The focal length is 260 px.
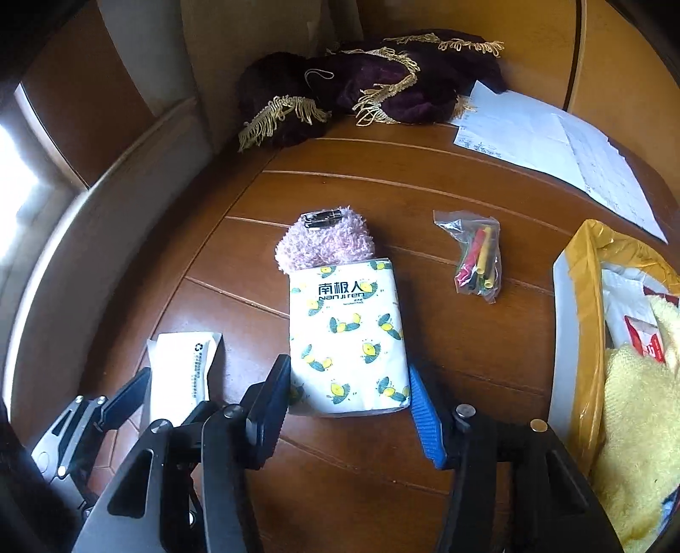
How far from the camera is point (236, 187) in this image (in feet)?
0.756

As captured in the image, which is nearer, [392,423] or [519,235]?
[392,423]

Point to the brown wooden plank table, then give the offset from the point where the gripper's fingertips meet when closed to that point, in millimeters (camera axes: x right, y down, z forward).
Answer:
[446, 340], offset (53, -10, 3)

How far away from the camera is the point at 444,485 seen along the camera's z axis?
96 mm

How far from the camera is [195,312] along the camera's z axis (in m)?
0.167

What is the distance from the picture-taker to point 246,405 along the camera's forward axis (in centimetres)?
8.1

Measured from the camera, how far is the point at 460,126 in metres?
0.229

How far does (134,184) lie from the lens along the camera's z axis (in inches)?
7.28

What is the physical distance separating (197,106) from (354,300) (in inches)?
11.50

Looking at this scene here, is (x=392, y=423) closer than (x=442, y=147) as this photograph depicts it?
Yes

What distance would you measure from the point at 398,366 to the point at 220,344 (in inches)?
4.39

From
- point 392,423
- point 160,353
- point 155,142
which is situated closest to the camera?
point 392,423

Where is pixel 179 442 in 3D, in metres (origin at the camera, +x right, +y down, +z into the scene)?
(-0.055, 0.049, 0.063)

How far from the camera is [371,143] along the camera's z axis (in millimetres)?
229

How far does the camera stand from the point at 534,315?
128mm

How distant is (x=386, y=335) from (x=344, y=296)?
0.027 m

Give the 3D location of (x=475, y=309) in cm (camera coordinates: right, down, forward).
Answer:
(7.4, 1.0, 13.7)

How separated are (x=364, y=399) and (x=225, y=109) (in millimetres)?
337
